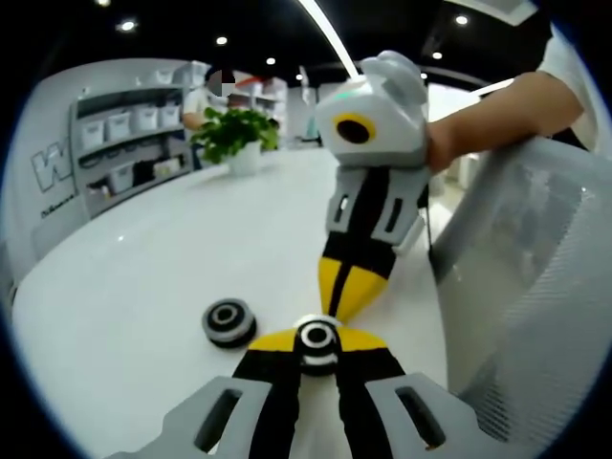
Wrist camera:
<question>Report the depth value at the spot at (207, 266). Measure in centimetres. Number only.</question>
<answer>22.5</answer>
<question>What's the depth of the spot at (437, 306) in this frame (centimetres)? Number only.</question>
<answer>15.2</answer>
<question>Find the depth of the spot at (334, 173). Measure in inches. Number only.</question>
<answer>26.1</answer>
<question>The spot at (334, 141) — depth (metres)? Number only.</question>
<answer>0.134</answer>
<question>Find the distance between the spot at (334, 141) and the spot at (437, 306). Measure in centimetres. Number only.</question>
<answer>16.5</answer>
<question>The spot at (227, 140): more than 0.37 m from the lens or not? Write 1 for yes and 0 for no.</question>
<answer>1</answer>
